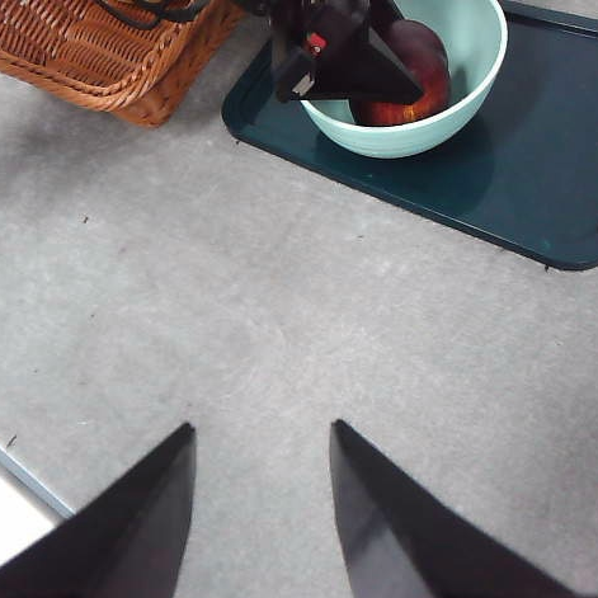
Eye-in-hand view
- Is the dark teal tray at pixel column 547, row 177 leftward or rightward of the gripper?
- Right
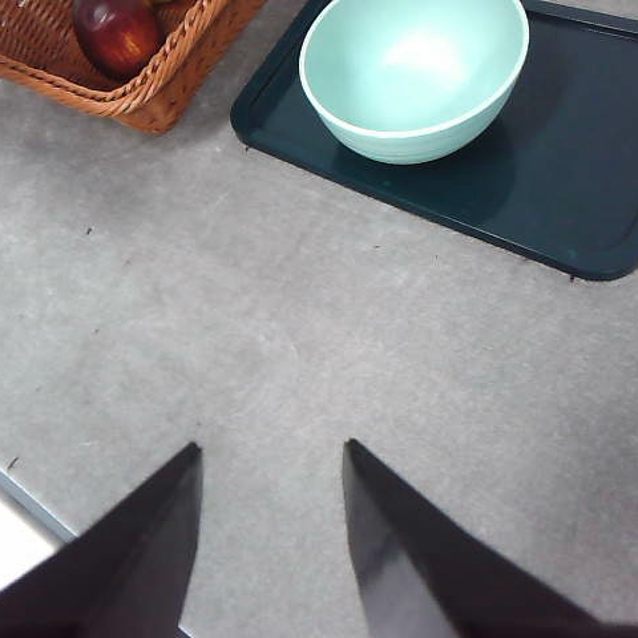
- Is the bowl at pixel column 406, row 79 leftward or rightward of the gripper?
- Right
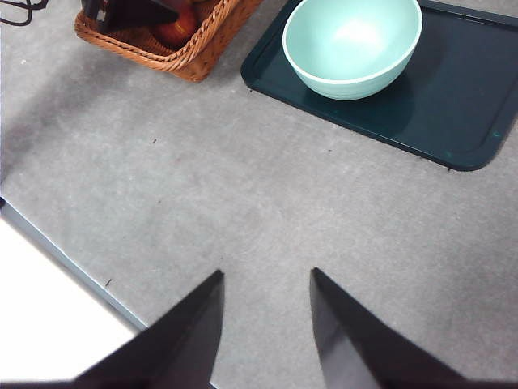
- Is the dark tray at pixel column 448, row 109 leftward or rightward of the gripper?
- Right
